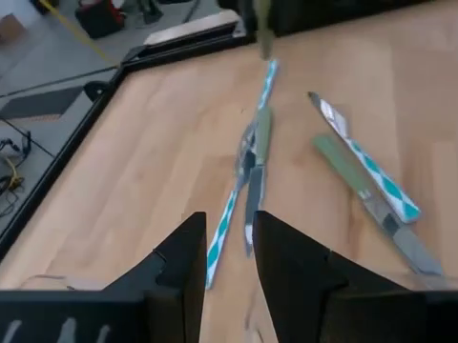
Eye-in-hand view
After the wrist spins the camera 180 degrees about its viewing axis, where does the blue-patterned handle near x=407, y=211 appear, left or right?
a: left
b: right
a
If the wrist camera were remounted upside down, on which side of the blue-patterned handle would the gripper show up in its photos, left or right?
a: left
b: right
b
